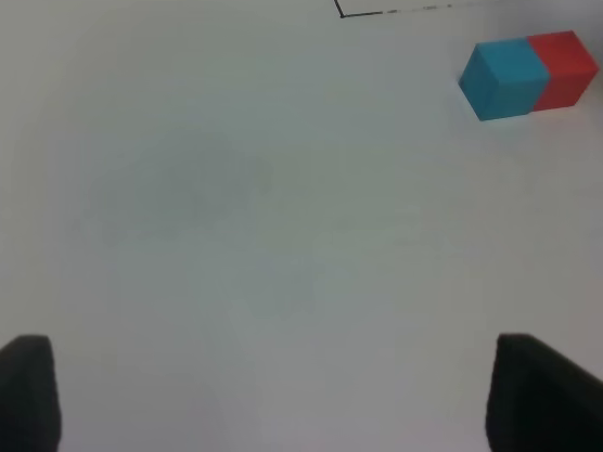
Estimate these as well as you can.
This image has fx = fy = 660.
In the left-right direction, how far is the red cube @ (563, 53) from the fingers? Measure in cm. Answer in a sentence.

With respect to the gripper tips, the lateral displacement of the red cube @ (563, 53) is 20.8 cm right.

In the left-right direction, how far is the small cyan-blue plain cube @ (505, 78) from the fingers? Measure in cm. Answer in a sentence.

With respect to the gripper tips, the lateral displacement of the small cyan-blue plain cube @ (505, 78) is 16.1 cm right.

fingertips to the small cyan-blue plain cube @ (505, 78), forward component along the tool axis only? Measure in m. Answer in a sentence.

In the pointing direction, the distance still to close between the jaws and the small cyan-blue plain cube @ (505, 78) is 0.335 m.

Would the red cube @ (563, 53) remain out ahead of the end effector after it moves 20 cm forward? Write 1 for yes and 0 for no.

1

